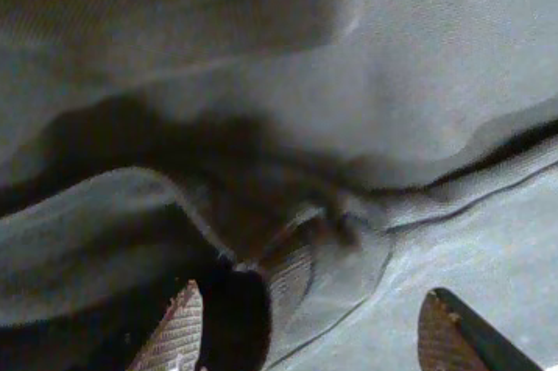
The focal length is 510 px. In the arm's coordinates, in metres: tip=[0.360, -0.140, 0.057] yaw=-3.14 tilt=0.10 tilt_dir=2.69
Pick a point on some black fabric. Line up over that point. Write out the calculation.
Black fabric: at (516, 31)
Where the gripper would land: (292, 137)
Gap right in the picture: about 0.065 m
Gap up in the picture: about 0.031 m
Picture right, in the arm's axes = (cos(yaw), sin(yaw)) = (cos(-3.14), sin(-3.14)) = (-1.000, -0.002)
Picture up, in the arm's axes = (-sin(yaw), cos(yaw)) = (0.002, -1.000)
Move = gap right * picture right + gap up * picture up = 0.065 * (-1.000, -0.002) + 0.031 * (0.002, -1.000) = (-0.065, -0.031) m
New position = tip + move = (0.360, -0.140) + (-0.065, -0.031) = (0.295, -0.171) m
Length of the move = sqrt((-0.065)^2 + (-0.031)^2) = 0.072 m
Lined up to begin with (within 0.02 m)? 0.072 >= 0.02, so no
